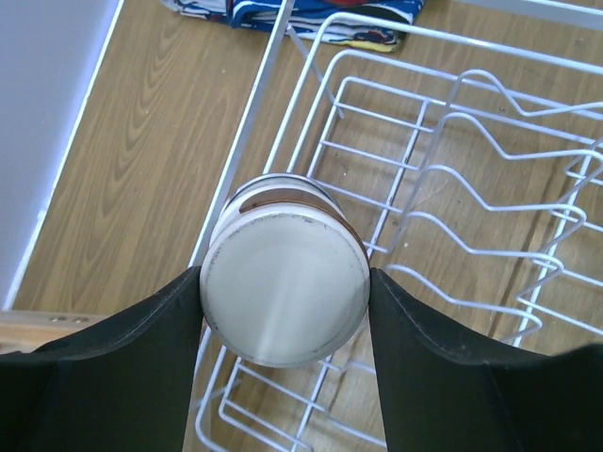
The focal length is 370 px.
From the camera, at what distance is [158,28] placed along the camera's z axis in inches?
13.17

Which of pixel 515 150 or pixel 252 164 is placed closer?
pixel 515 150

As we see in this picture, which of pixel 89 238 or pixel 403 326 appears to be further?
pixel 89 238

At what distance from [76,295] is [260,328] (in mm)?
282

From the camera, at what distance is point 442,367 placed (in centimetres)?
6.6

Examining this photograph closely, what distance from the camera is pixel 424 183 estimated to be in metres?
0.28

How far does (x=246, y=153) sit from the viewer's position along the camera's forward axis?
0.31 metres

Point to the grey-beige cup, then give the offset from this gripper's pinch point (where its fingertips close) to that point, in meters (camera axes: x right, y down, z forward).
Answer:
[285, 282], offset (0.000, 0.000, -0.016)

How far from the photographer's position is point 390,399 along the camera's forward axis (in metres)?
0.11

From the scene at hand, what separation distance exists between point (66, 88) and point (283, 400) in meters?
0.34

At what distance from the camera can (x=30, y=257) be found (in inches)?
13.87

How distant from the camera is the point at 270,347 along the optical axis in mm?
139

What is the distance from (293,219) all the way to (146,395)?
0.221ft

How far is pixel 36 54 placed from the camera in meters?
0.31

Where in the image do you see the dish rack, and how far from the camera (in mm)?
[443, 198], 272 mm

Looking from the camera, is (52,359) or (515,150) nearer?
(52,359)

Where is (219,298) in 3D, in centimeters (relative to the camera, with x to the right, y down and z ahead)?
(-3.1, 2.5, 13.2)

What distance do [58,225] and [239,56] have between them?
0.760ft

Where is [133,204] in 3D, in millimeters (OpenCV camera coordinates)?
(-154, -23, 330)
